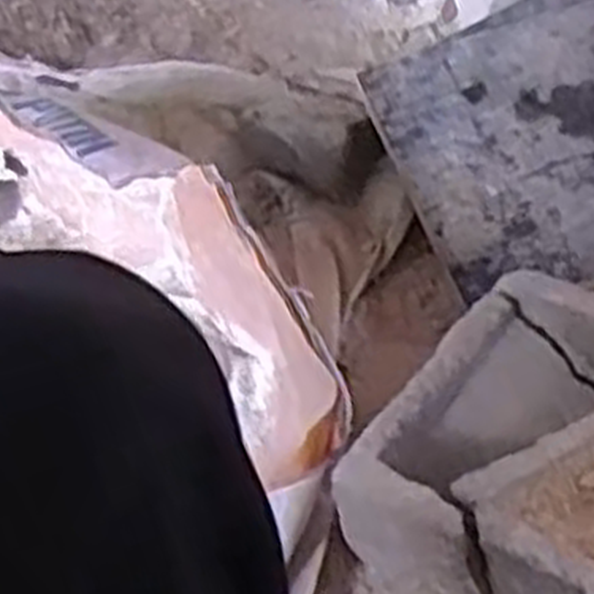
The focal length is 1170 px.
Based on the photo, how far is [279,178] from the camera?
99.5 centimetres

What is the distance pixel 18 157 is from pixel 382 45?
1.134ft

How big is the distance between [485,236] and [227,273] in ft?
0.691

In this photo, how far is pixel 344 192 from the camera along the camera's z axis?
983mm

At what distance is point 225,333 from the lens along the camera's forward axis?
86.7cm

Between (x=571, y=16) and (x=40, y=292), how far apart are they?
738 mm

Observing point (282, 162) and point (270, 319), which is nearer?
point (270, 319)

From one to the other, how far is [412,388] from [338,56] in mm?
448

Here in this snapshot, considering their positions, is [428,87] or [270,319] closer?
[270,319]

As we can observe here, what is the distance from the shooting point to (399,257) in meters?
0.908

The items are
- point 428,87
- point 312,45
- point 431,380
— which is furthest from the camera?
point 312,45

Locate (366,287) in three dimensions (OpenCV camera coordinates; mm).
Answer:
(53, -7, 893)

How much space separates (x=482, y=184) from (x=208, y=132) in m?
0.274

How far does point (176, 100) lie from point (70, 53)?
167mm

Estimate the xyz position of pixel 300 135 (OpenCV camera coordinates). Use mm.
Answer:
(3, -130, 944)

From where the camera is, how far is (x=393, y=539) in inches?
26.70

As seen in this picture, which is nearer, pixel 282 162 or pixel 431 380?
pixel 431 380

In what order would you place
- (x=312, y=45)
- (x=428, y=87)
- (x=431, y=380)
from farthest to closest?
(x=312, y=45)
(x=428, y=87)
(x=431, y=380)

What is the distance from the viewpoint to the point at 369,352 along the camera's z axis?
86.3cm

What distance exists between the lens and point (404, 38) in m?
1.078

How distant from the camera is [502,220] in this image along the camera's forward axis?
885 mm

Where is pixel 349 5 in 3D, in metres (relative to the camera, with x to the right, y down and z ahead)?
(0.051, -0.282, 1.127)

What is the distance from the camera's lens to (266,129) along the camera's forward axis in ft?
3.138
